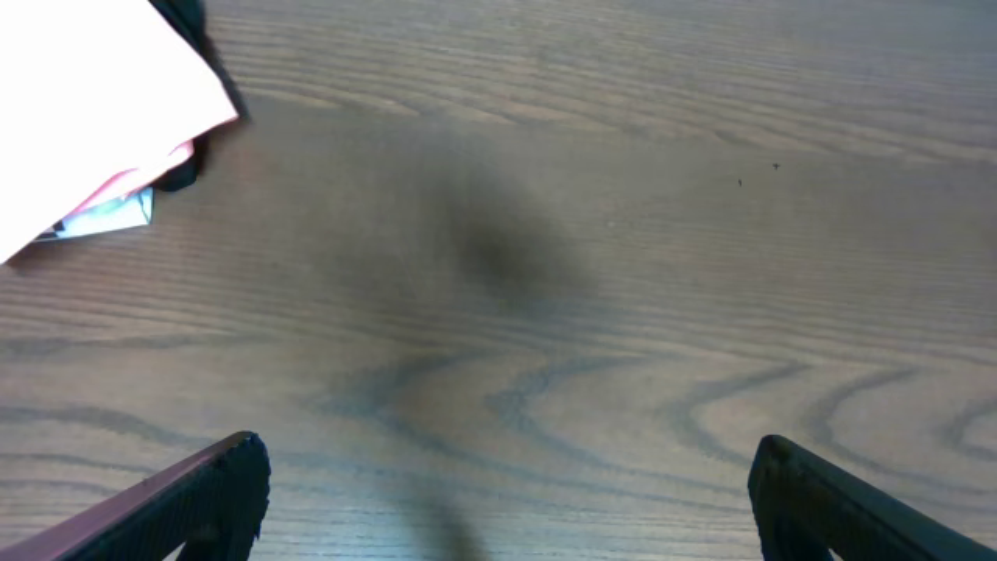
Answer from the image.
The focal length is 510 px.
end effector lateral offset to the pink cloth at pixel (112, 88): Left: 24.5 cm.
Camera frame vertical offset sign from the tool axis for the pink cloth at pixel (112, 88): Up.
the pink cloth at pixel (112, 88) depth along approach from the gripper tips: 26.4 cm.
